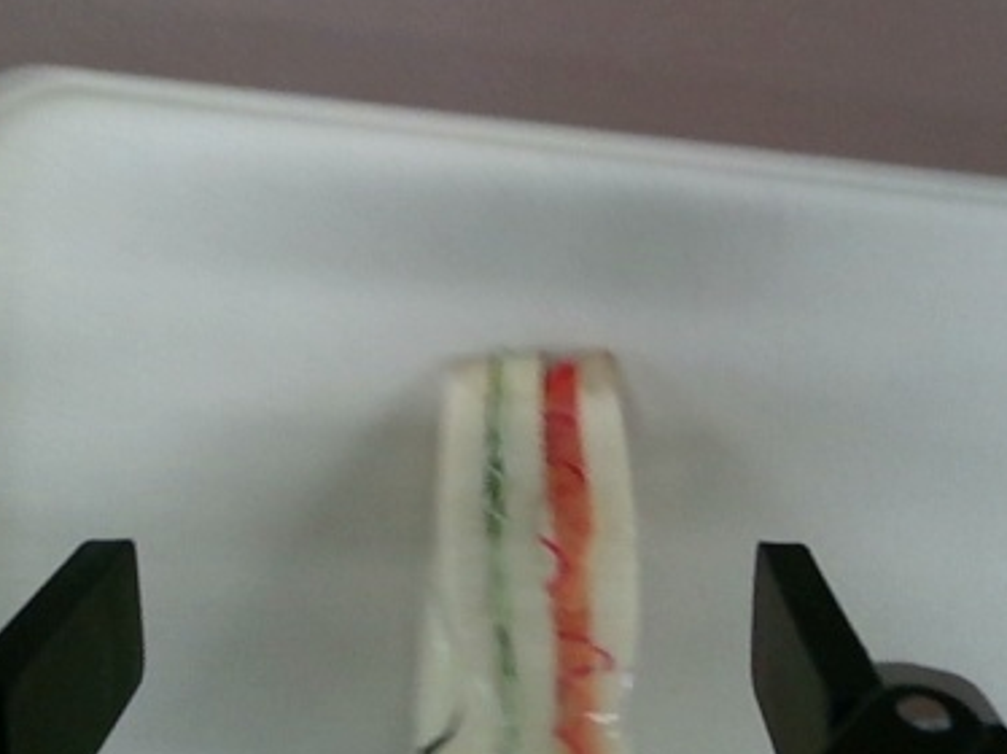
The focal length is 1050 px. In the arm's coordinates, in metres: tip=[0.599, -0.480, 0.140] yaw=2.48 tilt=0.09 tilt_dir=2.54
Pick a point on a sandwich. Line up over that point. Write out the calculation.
Sandwich: at (531, 618)
Spot straight below the gripper: (443, 330)
Error right in the image ≈ 0.022 m
Error up in the image ≈ -0.078 m
Image right, in the arm's axes = (cos(yaw), sin(yaw)) = (cos(2.48), sin(2.48)) = (-0.789, 0.614)
Image up, in the arm's axes = (-sin(yaw), cos(yaw)) = (-0.614, -0.789)
Move = error right × image right + error up × image up = 0.022 × (-0.789, 0.614) + (-0.078) × (-0.614, -0.789) = (0.031, 0.075) m
New position = tip + move = (0.599, -0.480) + (0.031, 0.075) = (0.630, -0.405) m
Distance to move = √(0.031² + 0.075²) = 0.081 m
Lined up before moving (within 0.02 m)? 0.081 ≥ 0.02, so no
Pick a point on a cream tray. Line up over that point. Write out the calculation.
Cream tray: at (205, 294)
Spot straight below the gripper: (443, 330)
Error right in the image ≈ -0.066 m
Error up in the image ≈ 0.013 m
Image right, in the arm's axes = (cos(yaw), sin(yaw)) = (cos(2.48), sin(2.48)) = (-0.789, 0.614)
Image up, in the arm's axes = (-sin(yaw), cos(yaw)) = (-0.614, -0.789)
Move = error right × image right + error up × image up = -0.066 × (-0.789, 0.614) + 0.013 × (-0.614, -0.789) = (0.044, -0.051) m
New position = tip + move = (0.599, -0.480) + (0.044, -0.051) = (0.643, -0.531) m
Distance to move = √(0.044² + (-0.051)²) = 0.067 m
Lined up before moving (within 0.02 m)? 0.067 ≥ 0.02, so no
